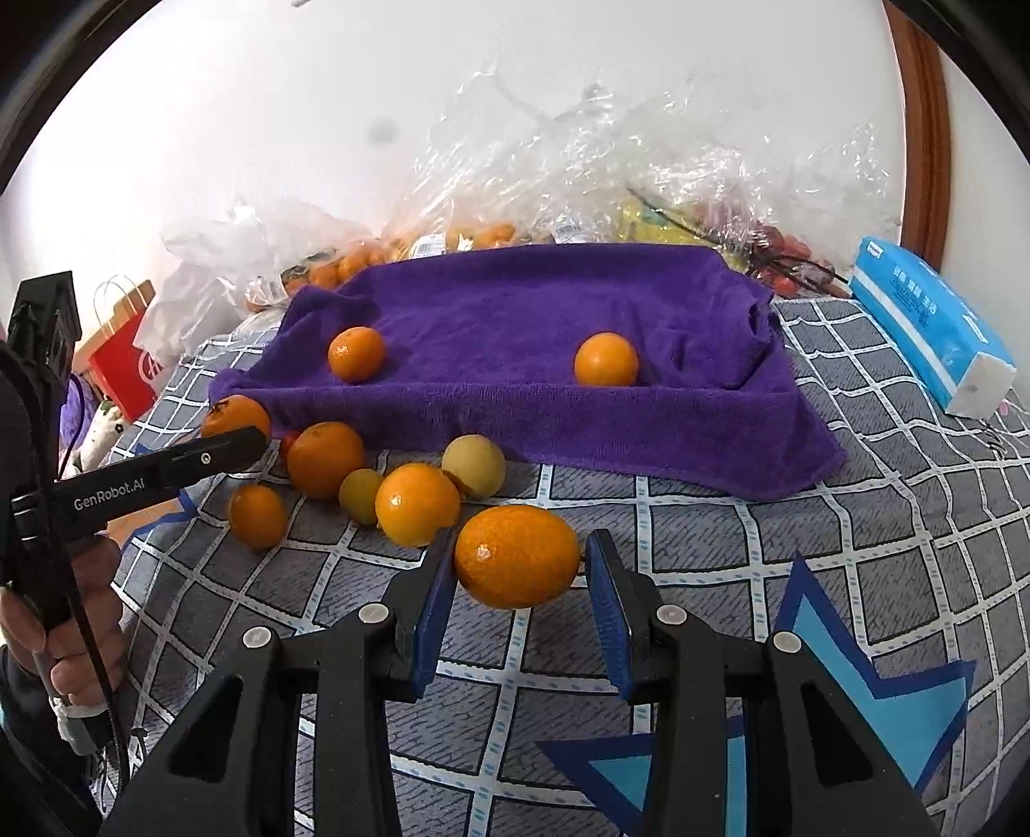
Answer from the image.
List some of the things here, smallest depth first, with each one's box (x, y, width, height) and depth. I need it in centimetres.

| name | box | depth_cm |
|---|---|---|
| yellow-green round fruit | [441, 435, 65, 64] | 16.1 |
| yellow-green round fruit | [339, 468, 45, 58] | 16.2 |
| purple towel | [211, 245, 634, 255] | 26.1 |
| clear plastic bag | [618, 75, 281, 221] | 26.4 |
| clear plastic bag | [135, 200, 240, 168] | 31.5 |
| clear plastic bag | [384, 71, 237, 189] | 36.2 |

